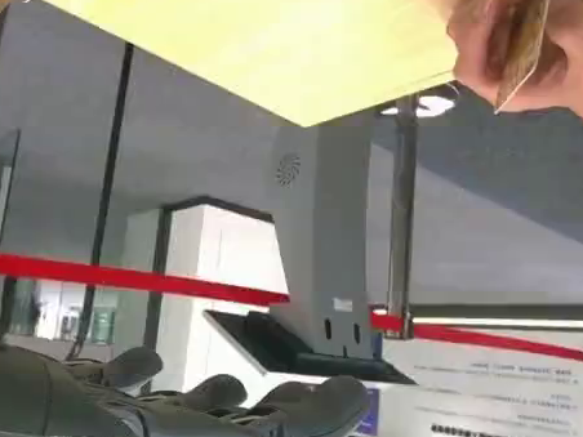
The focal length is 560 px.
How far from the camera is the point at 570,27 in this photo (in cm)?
36.5

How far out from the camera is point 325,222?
4.608ft

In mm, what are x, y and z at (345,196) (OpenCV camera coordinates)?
(133, -55, 1472)

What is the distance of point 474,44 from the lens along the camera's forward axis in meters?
0.371

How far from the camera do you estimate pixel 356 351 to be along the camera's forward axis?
1.377 metres

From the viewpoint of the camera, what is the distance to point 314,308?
51.92 inches

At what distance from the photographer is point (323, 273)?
4.466ft

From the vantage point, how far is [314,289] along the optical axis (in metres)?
1.332

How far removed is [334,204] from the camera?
56.74 inches

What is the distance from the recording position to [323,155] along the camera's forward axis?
144.7 cm
